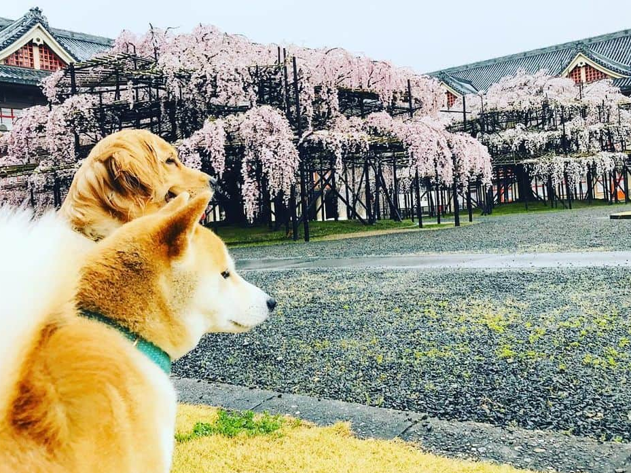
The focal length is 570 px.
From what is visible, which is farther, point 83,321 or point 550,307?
point 550,307

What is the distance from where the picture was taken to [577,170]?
2893cm

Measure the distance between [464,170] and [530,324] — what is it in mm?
16608

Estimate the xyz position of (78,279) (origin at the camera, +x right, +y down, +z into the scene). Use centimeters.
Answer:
(-58, 11, 141)

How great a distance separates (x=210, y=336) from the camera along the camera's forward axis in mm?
5931

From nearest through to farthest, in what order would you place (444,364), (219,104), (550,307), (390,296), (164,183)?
(164,183)
(444,364)
(550,307)
(390,296)
(219,104)

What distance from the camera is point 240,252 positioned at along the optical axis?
14593 mm

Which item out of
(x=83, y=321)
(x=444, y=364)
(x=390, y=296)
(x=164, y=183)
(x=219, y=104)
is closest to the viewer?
(x=83, y=321)

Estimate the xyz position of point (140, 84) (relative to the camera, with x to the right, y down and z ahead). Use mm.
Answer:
(-5752, -4995, 18825)

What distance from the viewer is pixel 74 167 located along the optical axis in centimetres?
1680

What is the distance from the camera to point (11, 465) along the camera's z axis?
3.75ft

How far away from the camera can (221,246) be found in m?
2.06

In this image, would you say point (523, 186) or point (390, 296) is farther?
point (523, 186)

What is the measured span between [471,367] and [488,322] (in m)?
1.34

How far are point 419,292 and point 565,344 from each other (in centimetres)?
275

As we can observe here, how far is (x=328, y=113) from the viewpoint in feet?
69.4

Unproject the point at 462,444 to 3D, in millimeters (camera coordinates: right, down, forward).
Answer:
(704, 1000, 2760)

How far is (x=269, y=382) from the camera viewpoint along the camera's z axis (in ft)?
13.4

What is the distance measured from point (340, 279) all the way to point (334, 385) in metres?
4.78

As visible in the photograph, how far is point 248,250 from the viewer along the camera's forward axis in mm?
14928

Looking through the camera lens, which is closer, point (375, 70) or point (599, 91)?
point (375, 70)

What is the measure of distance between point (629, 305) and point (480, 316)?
145 cm

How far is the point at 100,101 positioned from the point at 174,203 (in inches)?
726
